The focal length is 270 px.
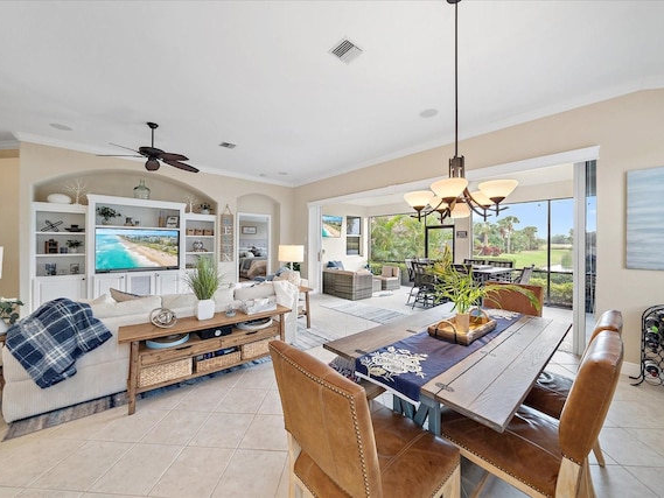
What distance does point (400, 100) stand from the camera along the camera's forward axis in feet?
10.0

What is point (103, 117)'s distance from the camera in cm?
358

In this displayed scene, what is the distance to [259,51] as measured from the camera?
2300mm

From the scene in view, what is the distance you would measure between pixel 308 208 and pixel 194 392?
5.04 meters

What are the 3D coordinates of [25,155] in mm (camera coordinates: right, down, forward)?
(-4655, -1419, 4263)

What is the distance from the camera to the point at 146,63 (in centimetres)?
247

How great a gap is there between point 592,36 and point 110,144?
620 cm

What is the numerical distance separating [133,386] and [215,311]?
0.86 m

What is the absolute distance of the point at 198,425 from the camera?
208cm

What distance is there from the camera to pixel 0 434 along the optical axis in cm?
197

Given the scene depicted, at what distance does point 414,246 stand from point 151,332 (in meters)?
8.01

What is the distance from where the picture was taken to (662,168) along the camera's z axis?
244 cm

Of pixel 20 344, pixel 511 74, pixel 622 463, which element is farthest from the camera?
pixel 511 74

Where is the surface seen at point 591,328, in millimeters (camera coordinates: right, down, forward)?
(3193, 976, 3257)

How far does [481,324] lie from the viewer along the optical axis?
1.97 m

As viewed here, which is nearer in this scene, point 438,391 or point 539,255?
point 438,391

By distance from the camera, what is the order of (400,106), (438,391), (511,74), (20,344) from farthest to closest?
(400,106), (511,74), (20,344), (438,391)

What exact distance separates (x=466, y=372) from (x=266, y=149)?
14.9 ft

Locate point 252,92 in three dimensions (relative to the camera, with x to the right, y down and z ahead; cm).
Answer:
(-85, -169, 296)

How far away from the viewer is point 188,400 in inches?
94.5

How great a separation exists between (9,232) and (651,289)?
842 cm

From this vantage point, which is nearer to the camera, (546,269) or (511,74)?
(511,74)

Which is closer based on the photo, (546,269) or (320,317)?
(320,317)
